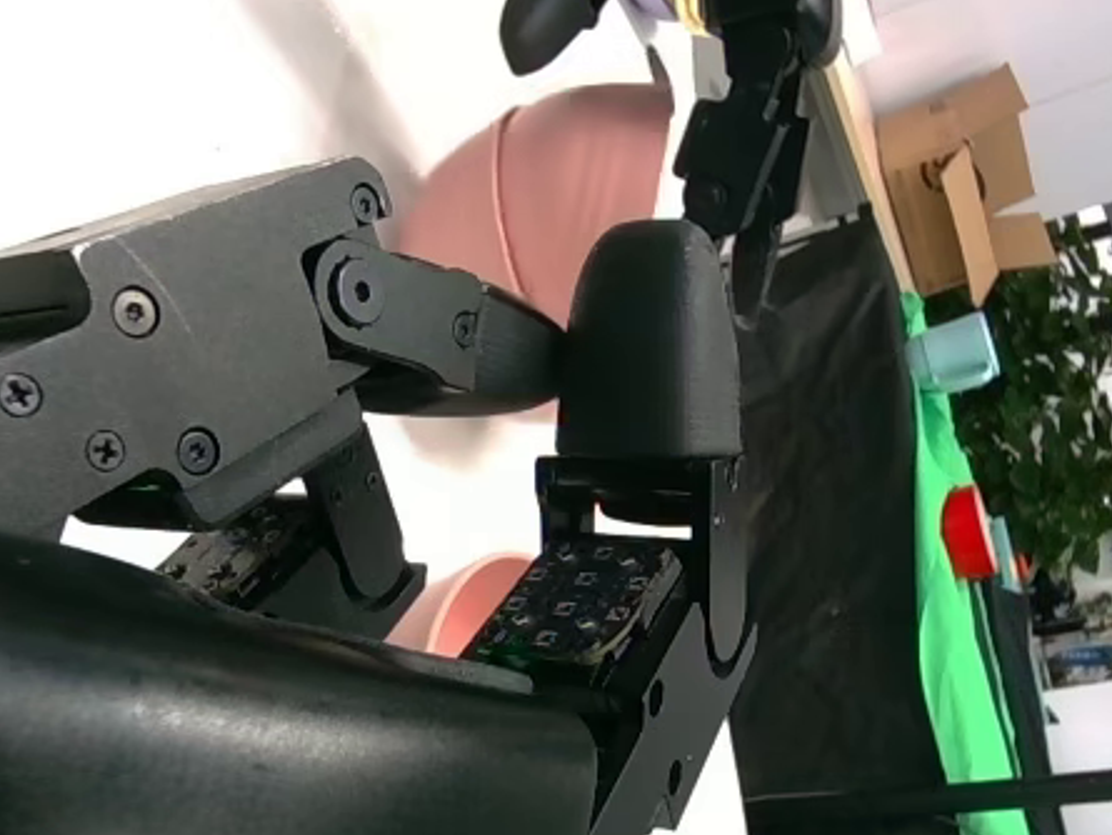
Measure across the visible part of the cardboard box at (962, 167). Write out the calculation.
Physical size ~ 43.3 cm
Opposite edges: (942, 93), (994, 281)
Size in pixels = sqrt((994 - 942)**2 + (281 - 93)**2) = 195 px
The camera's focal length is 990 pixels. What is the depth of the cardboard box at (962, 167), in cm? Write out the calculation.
Distance from the camera = focal length * physical size / size in pixels = 990 * 43.3 / 195 = 219.8 cm
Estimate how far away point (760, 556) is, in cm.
101.5
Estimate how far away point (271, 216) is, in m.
0.088
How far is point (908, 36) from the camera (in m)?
2.149
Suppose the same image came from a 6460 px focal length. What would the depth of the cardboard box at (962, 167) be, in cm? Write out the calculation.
Distance from the camera = focal length * physical size / size in pixels = 6460 * 43.3 / 195 = 1434.5 cm
